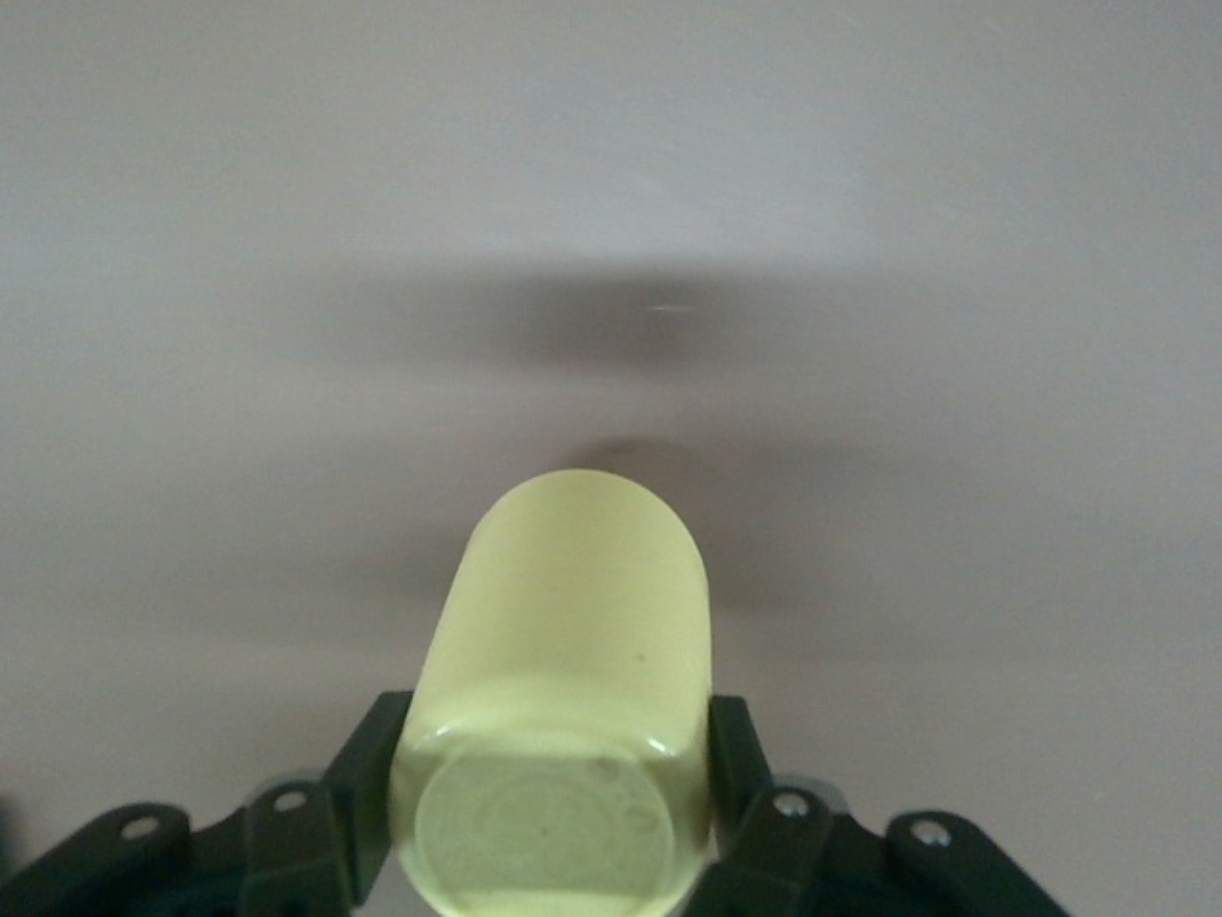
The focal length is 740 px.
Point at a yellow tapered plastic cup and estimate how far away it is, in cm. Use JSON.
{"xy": [548, 774], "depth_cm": 12.0}
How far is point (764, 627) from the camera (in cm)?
27.1
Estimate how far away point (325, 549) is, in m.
0.27
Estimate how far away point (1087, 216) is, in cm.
23.1
